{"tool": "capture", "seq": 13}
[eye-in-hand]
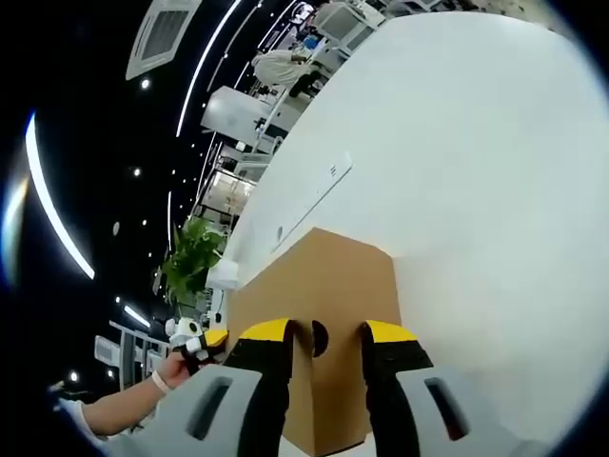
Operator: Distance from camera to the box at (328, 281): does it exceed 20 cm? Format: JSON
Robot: {"value": false}
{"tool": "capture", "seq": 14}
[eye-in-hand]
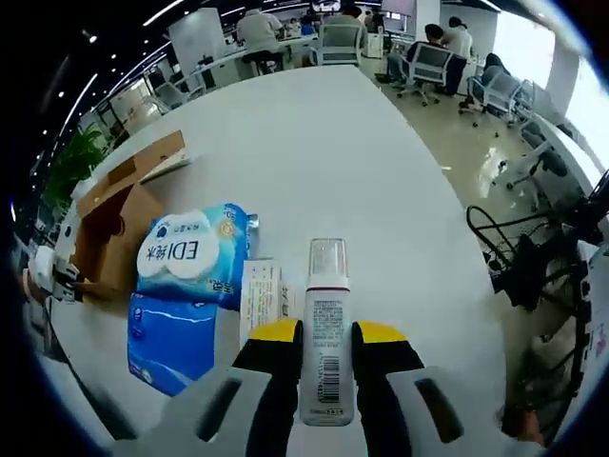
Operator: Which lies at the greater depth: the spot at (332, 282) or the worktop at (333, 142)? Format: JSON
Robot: {"value": "worktop at (333, 142)"}
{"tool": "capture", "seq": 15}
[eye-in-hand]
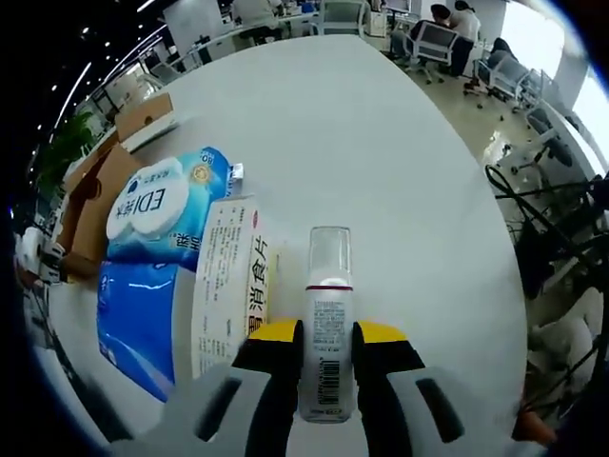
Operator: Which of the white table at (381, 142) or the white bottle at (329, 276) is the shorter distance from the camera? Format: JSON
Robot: {"value": "white bottle"}
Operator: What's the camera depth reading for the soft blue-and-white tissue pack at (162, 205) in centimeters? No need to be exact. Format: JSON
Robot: {"value_cm": 10}
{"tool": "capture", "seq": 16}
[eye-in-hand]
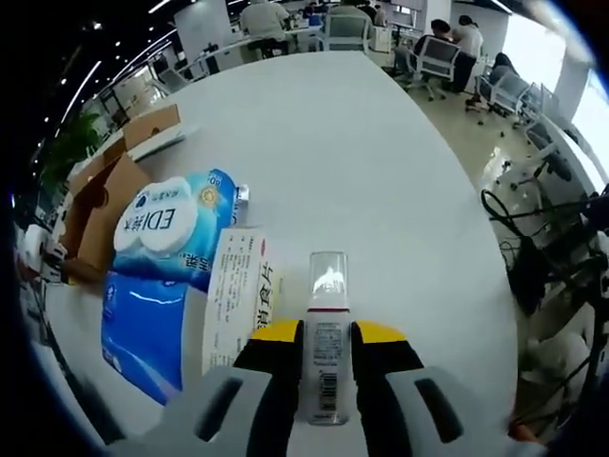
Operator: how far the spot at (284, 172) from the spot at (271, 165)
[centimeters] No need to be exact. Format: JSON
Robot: {"value_cm": 2}
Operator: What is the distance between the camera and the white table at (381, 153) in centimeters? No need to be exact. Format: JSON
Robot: {"value_cm": 22}
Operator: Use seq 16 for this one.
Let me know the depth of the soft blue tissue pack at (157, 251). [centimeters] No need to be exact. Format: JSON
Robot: {"value_cm": 11}
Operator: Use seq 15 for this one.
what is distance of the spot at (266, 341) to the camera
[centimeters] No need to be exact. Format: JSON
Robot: {"value_cm": 8}
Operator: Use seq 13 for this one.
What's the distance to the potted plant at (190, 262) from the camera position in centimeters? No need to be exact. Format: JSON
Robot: {"value_cm": 64}
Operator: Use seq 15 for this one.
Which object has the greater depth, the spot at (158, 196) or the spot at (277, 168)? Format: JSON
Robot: {"value": "spot at (277, 168)"}
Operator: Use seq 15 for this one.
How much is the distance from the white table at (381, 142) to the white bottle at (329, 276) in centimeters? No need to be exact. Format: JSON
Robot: {"value_cm": 16}
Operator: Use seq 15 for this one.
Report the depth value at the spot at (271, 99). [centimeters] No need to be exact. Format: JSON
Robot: {"value_cm": 26}
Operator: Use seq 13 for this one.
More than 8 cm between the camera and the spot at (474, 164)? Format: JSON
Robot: {"value": true}
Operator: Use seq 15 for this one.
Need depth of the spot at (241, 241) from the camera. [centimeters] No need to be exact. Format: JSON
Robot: {"value_cm": 8}
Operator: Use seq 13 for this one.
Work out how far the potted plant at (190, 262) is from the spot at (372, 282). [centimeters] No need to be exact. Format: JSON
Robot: {"value_cm": 72}
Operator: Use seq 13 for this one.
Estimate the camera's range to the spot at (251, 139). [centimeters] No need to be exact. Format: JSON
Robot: {"value_cm": 443}
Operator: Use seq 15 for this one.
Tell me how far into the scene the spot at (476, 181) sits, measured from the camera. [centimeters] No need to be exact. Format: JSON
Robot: {"value_cm": 17}
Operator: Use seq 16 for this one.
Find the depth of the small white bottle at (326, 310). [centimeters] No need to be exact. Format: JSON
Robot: {"value_cm": 10}
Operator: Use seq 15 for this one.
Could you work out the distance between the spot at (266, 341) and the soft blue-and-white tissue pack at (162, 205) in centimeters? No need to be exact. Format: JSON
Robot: {"value_cm": 11}
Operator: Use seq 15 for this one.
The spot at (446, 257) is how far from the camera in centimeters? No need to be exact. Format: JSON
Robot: {"value_cm": 14}
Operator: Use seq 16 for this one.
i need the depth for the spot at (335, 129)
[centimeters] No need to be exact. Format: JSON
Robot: {"value_cm": 25}
